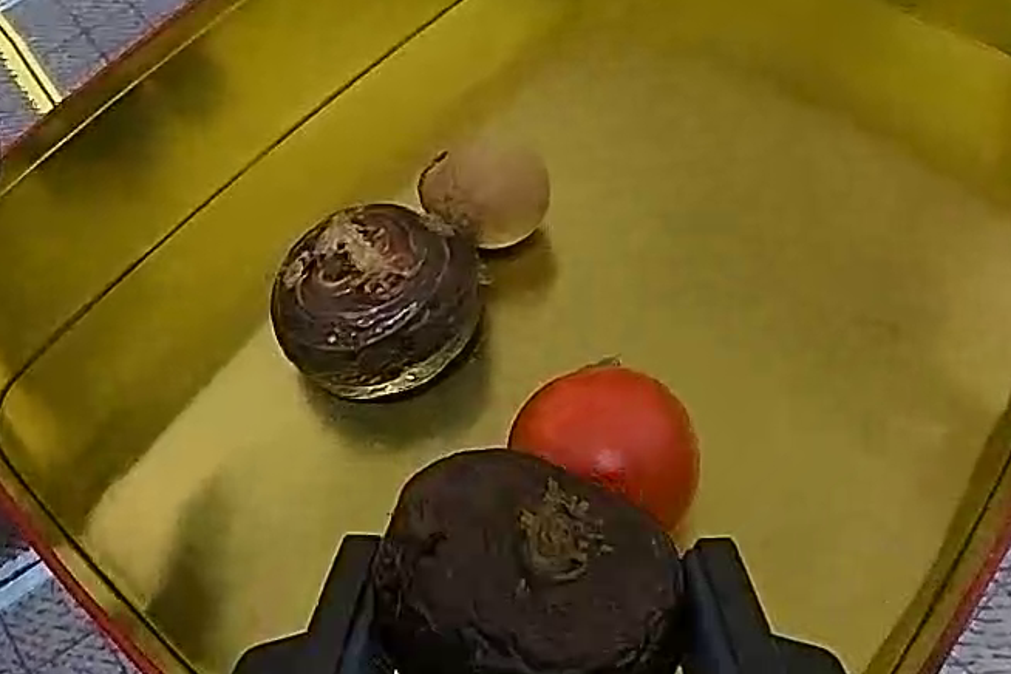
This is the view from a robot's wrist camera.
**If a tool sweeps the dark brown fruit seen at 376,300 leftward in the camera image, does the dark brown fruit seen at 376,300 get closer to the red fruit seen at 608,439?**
no

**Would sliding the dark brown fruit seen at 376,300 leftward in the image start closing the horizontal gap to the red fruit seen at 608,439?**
no

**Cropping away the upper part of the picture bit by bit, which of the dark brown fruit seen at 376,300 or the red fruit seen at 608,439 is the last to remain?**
the red fruit

